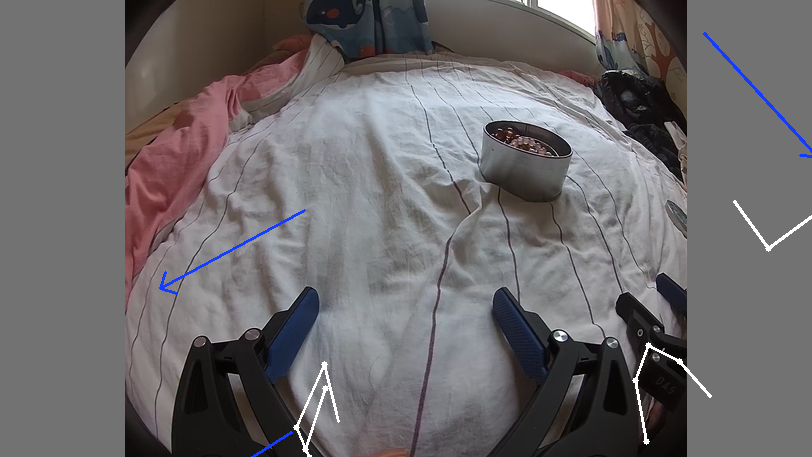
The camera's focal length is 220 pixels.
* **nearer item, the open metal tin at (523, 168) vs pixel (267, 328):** pixel (267, 328)
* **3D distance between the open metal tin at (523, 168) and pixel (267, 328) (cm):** 20.8
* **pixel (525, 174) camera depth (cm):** 16.6
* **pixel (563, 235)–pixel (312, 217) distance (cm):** 20.0
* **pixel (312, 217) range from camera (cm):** 14.9
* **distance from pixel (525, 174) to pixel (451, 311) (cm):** 13.7
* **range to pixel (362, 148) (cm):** 20.1
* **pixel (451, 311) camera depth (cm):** 10.4
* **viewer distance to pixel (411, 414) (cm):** 6.3
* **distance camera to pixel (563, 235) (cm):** 14.4
